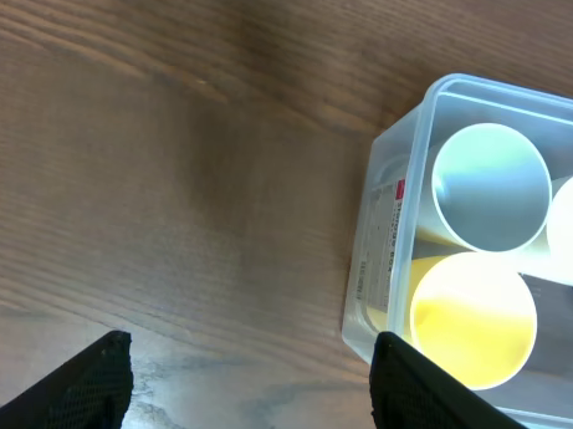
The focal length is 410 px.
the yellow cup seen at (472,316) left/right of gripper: Right.
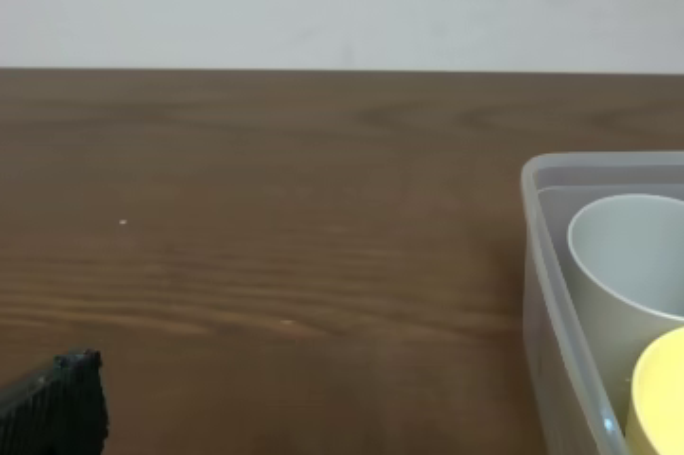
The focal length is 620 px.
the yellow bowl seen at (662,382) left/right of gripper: Right.
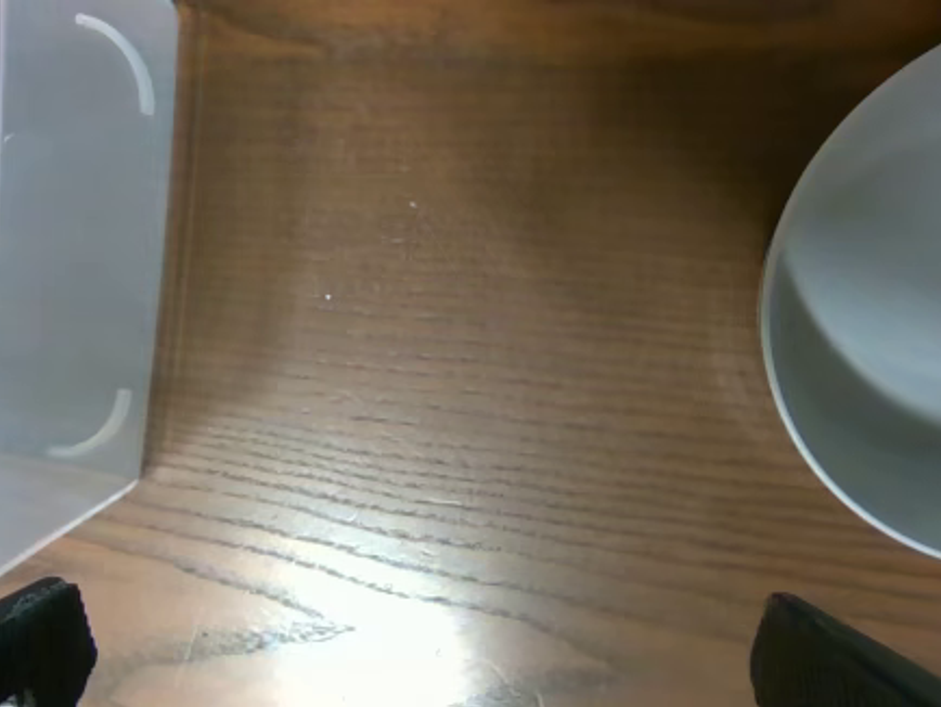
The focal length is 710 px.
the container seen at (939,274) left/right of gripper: Right.
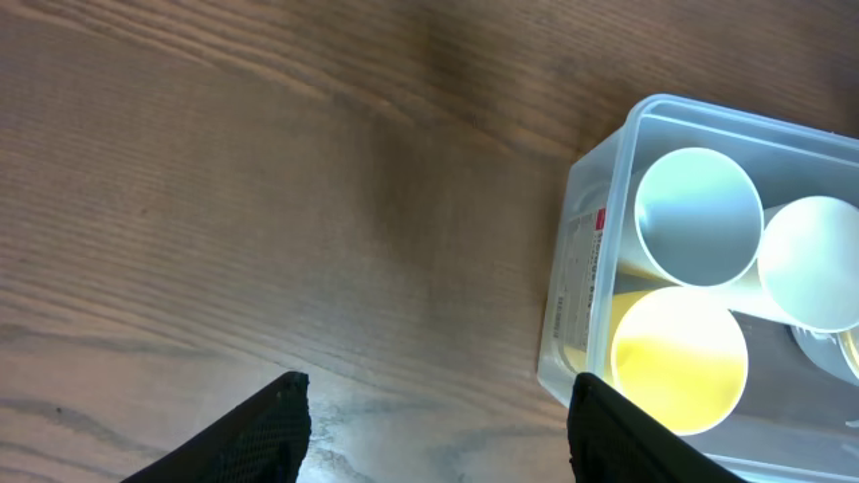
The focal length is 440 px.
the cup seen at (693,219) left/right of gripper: Right.
